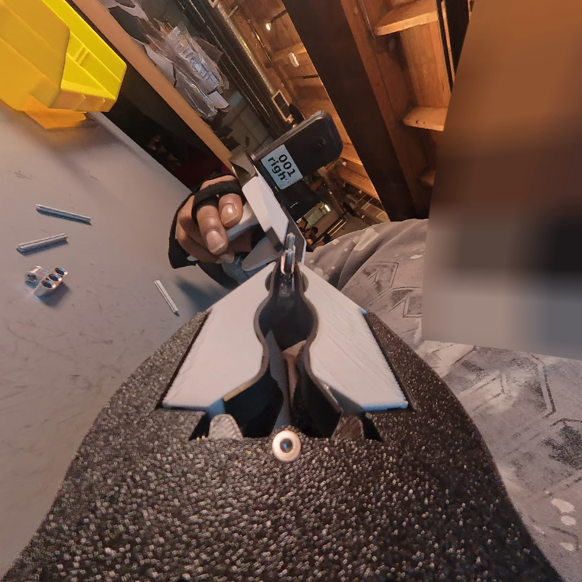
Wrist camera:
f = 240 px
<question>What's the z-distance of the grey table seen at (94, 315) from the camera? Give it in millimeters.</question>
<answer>about 167 millimeters</answer>
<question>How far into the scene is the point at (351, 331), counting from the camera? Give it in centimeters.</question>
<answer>about 8.8 centimeters</answer>
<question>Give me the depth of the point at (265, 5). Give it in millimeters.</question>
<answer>about 4315 millimeters</answer>
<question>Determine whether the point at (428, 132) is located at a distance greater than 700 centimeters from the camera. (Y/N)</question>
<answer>N</answer>
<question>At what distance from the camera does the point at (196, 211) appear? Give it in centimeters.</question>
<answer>about 19.5 centimeters</answer>
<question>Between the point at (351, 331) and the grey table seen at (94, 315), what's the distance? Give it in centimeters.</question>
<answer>about 17.4 centimeters</answer>
